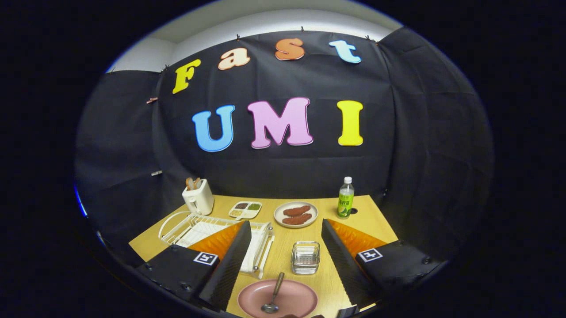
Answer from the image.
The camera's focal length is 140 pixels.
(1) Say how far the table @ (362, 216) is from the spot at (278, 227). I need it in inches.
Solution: I get 14.4 inches.
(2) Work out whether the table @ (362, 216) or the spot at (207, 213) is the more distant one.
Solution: The spot at (207, 213) sits farther back.
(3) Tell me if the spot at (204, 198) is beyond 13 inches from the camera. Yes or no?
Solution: yes
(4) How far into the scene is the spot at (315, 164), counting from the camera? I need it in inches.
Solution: It's 31.4 inches away.
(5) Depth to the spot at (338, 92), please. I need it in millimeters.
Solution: Roughly 677 millimeters from the viewpoint.
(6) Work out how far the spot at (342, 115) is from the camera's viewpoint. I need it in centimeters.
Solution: Looks like 71.4 centimeters.
